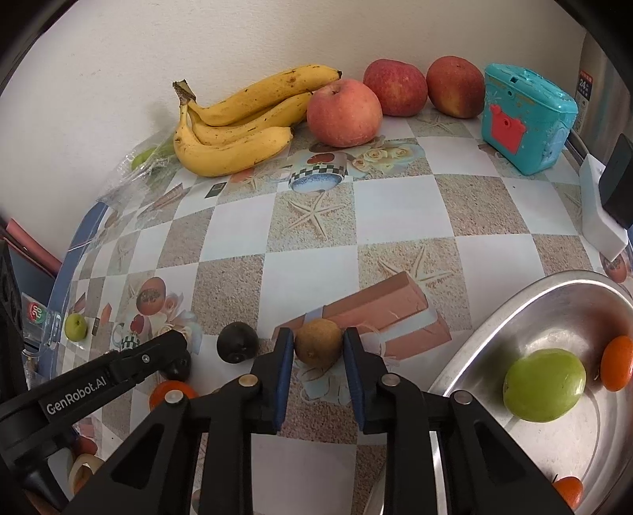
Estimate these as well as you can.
Looking at the picture, what's the actual width of the small brown fruit?
Answer:
1.0 in
What distance is the small brown fruit from the camera at?
Answer:
4.6 in
What is the depth value of the steel bowl?
Answer:
3.3 in
